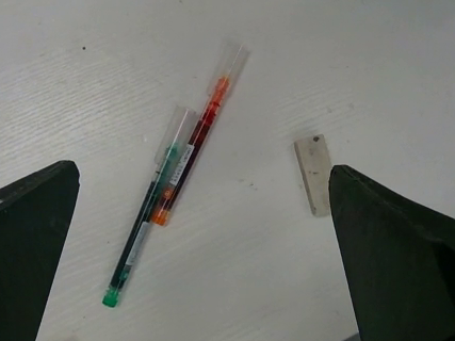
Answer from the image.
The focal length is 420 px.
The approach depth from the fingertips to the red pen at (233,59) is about 15 cm.
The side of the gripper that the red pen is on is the right.
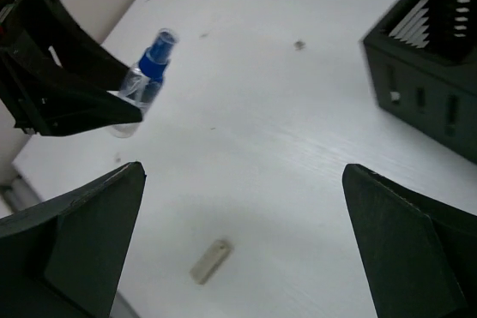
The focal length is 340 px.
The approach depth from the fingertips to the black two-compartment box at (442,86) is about 12 cm.
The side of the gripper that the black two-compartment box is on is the right.
